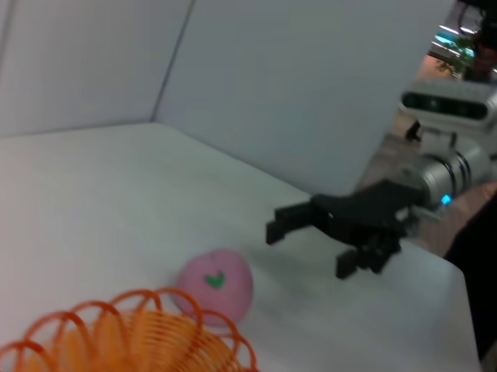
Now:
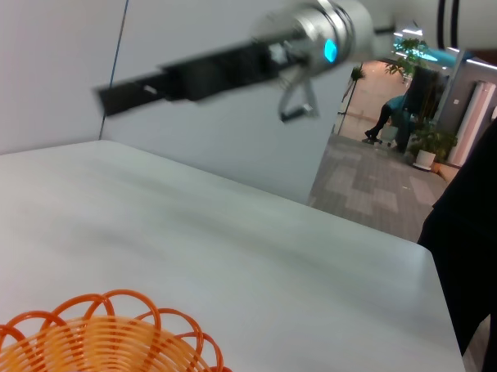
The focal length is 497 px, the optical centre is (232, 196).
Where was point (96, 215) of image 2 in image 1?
[143, 201]
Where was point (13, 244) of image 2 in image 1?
[69, 225]
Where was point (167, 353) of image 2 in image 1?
[205, 350]
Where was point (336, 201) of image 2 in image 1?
hidden
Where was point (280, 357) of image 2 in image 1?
[305, 362]
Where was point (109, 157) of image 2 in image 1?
[156, 141]
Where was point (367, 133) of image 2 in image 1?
[409, 129]
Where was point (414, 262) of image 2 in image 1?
[443, 277]
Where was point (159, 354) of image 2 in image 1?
[198, 350]
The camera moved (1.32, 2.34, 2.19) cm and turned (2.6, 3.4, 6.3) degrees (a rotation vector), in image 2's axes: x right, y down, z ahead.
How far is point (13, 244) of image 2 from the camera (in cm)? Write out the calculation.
In image 1: (69, 225)
Lens distortion: small
Corrected for the turn = (69, 225) rotated by (-2.6, -3.4, -6.3) degrees = (40, 268)
Shift in x = 40 - 13 = 27 px
Pixels from centre = 40 - 232 = -192 px
Depth = (focal length * move right - pixels from centre * move ahead) / shift = (497 * 1.32 - (-192) * 2.19) / 27 = (656.04 - (-420.48)) / 27 = 1076.52 / 27 = 39.9 cm
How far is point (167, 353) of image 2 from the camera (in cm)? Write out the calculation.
In image 1: (205, 350)
Lens distortion: small
Corrected for the turn = (205, 350) rotated by (-2.6, -3.4, -6.3) degrees = (193, 379)
Shift in x = 193 - 167 = 26 px
Pixels from centre = 193 - 232 = -39 px
Depth = (focal length * move right - pixels from centre * move ahead) / shift = (497 * 1.32 - (-39) * 2.19) / 26 = (656.04 - (-85.41)) / 26 = 741.45 / 26 = 28.5 cm
